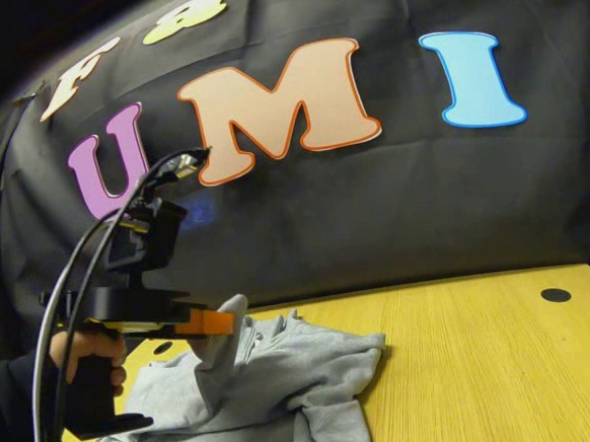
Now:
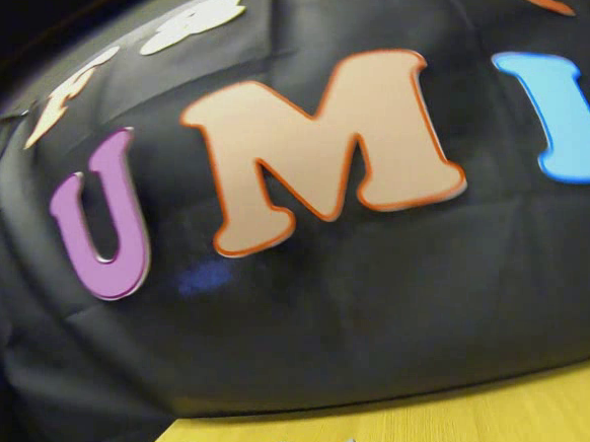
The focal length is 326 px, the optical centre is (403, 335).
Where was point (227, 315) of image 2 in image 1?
[206, 229]
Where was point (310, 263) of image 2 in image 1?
[265, 188]
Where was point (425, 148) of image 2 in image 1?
[351, 108]
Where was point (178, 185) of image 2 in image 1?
[175, 139]
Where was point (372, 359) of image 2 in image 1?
[307, 257]
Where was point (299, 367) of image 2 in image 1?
[255, 265]
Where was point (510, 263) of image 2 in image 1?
[409, 187]
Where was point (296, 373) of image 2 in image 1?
[253, 270]
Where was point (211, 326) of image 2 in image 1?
[194, 238]
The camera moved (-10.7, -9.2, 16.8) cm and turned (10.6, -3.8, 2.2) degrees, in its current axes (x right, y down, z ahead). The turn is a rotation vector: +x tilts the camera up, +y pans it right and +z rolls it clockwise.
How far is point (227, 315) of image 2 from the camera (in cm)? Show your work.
In image 1: (206, 229)
Lens distortion: too large to triangulate
Estimated depth ~ 44.9 cm
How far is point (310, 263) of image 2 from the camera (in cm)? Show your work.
In image 1: (265, 188)
Lens distortion: too large to triangulate
Estimated depth ~ 41.9 cm
